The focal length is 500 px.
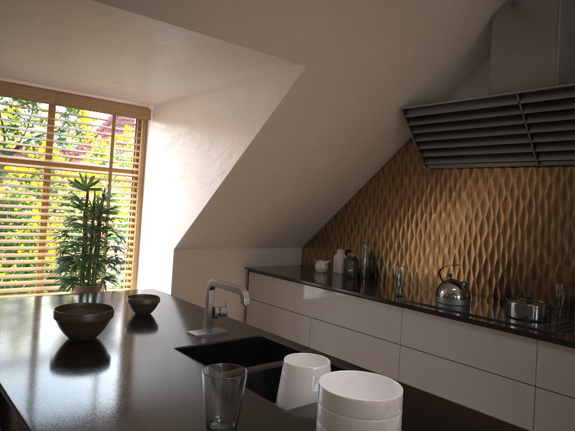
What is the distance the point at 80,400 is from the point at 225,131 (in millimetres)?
2161

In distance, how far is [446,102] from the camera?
3000 mm

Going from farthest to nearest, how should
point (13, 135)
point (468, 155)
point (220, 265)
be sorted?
point (220, 265)
point (13, 135)
point (468, 155)

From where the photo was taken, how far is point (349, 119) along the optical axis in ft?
10.4

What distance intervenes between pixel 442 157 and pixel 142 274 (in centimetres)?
248

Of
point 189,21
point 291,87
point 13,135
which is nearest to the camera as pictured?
point 189,21

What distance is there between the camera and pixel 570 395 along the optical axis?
216cm

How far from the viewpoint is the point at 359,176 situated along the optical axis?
3796 mm

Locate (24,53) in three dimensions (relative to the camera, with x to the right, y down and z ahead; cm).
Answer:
(-144, -77, 273)

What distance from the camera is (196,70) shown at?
288 cm

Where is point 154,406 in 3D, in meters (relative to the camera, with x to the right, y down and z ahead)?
(-0.34, 0.53, 1.26)

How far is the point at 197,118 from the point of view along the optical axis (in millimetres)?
3495

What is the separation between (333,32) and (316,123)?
0.67 m

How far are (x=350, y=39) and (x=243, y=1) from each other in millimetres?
676

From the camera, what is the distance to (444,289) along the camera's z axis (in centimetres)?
286

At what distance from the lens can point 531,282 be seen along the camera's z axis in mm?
2904

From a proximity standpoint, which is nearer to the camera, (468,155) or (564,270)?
(564,270)

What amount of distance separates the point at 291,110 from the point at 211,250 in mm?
1464

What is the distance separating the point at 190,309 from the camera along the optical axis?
2.40m

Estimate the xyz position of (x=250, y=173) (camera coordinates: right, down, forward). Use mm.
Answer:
(-243, -135, 3236)

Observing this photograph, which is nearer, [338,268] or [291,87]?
[291,87]

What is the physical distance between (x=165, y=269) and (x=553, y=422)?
8.59 feet

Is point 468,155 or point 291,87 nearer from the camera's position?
point 291,87
